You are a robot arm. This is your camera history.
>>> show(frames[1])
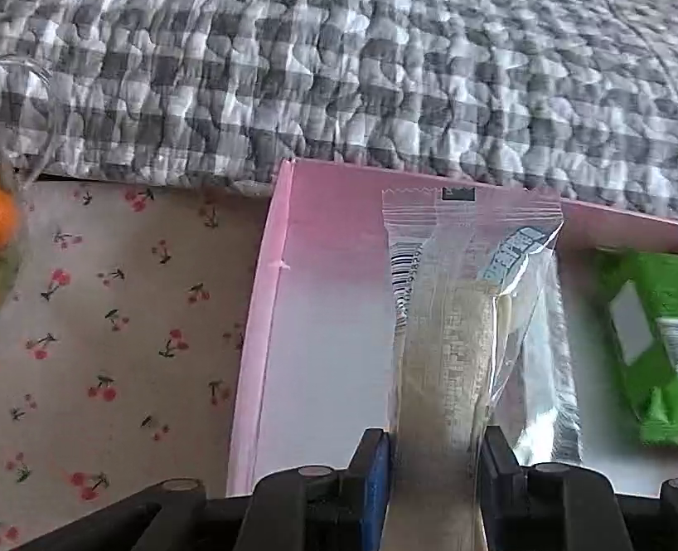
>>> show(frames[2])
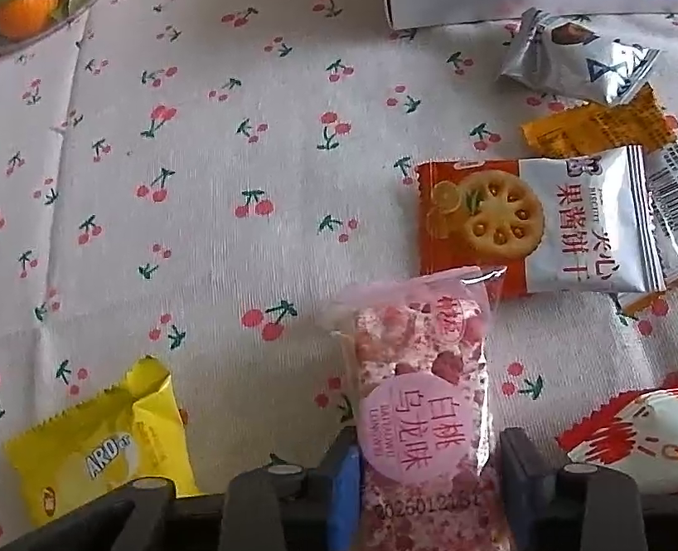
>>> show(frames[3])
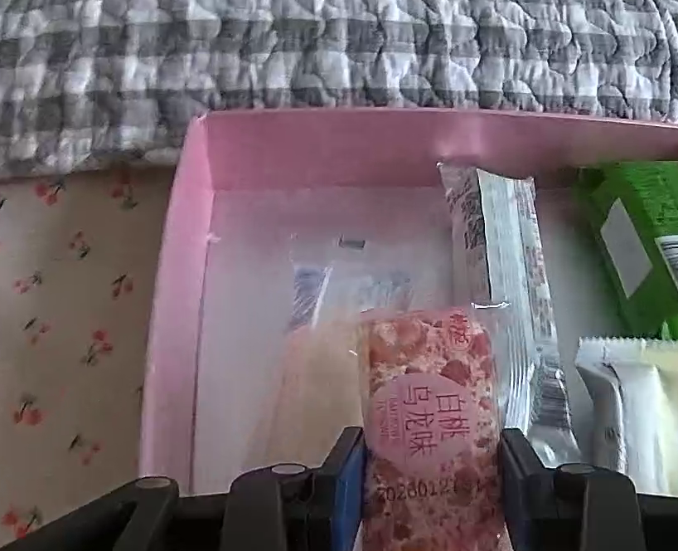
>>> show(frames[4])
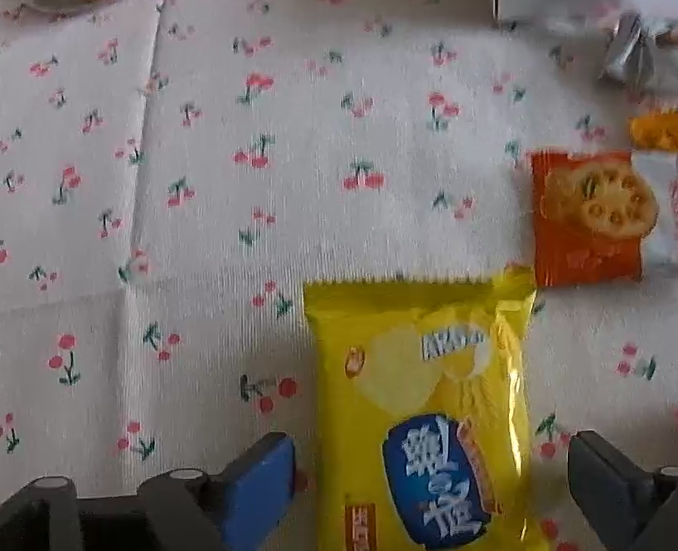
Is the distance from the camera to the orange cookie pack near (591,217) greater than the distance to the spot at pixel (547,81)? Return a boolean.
false
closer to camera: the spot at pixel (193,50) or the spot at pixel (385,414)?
spot at pixel (385,414)
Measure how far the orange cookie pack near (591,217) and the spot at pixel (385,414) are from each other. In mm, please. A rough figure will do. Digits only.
90
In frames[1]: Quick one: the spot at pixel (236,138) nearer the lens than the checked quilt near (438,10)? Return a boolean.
true
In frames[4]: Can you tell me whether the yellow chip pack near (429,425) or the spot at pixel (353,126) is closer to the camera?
yellow chip pack near (429,425)
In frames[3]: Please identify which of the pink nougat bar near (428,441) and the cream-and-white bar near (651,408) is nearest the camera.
pink nougat bar
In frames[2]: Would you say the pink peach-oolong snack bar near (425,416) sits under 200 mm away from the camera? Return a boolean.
true
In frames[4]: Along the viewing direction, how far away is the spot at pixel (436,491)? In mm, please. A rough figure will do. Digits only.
131
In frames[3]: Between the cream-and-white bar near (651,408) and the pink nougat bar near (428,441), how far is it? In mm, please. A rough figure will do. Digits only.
98
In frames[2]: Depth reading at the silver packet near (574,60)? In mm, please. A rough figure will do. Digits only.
196
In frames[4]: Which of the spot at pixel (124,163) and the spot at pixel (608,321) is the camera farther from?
spot at pixel (124,163)
